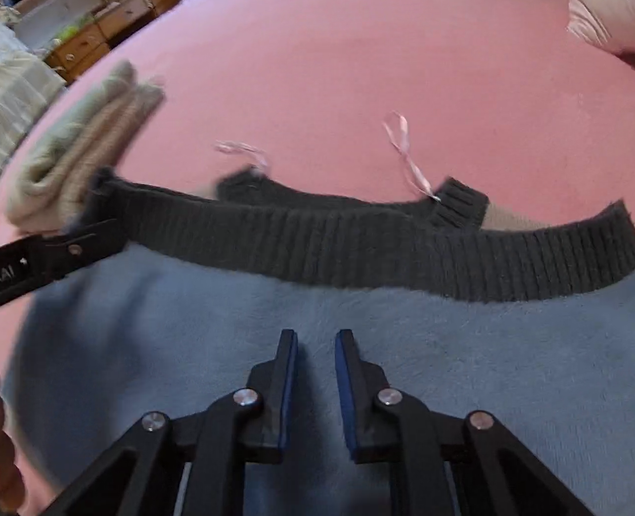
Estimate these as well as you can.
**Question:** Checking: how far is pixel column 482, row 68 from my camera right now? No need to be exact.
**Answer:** Approximately 24 cm

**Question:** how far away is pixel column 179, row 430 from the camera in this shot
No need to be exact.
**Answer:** Approximately 7 cm

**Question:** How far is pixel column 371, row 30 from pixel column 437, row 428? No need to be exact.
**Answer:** Approximately 42 cm

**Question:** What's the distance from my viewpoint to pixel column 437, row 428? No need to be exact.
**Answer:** Approximately 7 cm

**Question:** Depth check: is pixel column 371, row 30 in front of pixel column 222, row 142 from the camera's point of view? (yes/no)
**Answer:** No

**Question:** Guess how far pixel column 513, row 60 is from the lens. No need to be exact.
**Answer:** Approximately 24 cm

